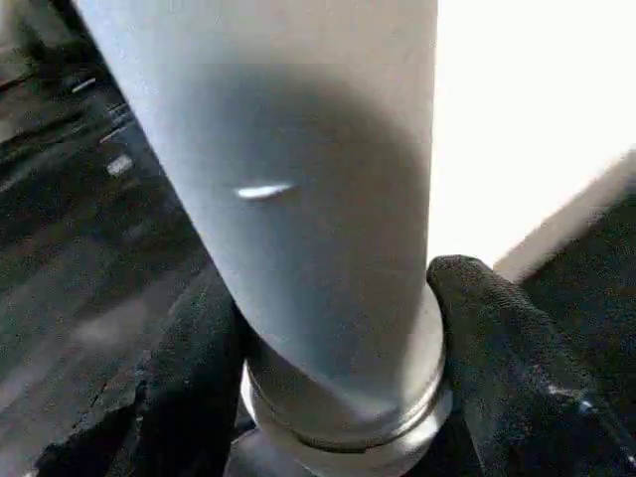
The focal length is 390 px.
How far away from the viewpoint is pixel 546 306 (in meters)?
0.147

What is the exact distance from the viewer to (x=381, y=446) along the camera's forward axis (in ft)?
0.283

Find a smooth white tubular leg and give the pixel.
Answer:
(297, 218)
